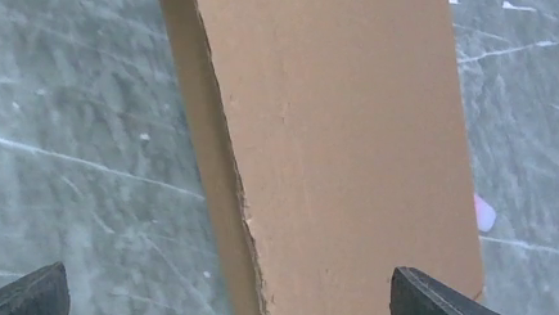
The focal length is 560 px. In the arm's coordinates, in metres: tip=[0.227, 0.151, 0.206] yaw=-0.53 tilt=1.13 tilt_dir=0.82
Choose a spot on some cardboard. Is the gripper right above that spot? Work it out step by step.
Cardboard: pixel (314, 49)
Where the gripper would land: (98, 309)
Offset right in the picture ≈ 0.063 m
Offset up in the picture ≈ 0.111 m
Picture right, in the arm's axes = (cos(yaw), sin(yaw)) = (cos(-0.53), sin(-0.53)) = (0.863, -0.506)
Picture up, in the arm's axes = (-sin(yaw), cos(yaw)) = (0.506, 0.863)
Move = offset right × picture right + offset up × picture up = 0.063 × (0.863, -0.506) + 0.111 × (0.506, 0.863) = (0.111, 0.064) m
Goal = tip + move = (0.227, 0.151) + (0.111, 0.064) = (0.338, 0.215) m
Length of the move = √(0.111² + 0.064²) = 0.128 m
Lined up (within 0.02 m)? 0.128 ≥ 0.02, so no
